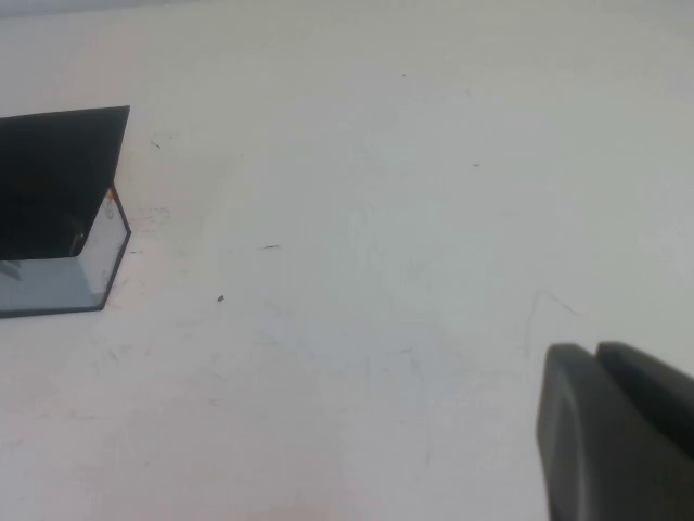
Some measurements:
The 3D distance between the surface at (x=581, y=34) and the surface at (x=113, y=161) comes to 16.8 inches.
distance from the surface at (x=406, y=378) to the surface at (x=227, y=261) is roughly 5.1 inches
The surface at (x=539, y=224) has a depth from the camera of 14.7 inches.
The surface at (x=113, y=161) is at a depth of 14.5 inches.
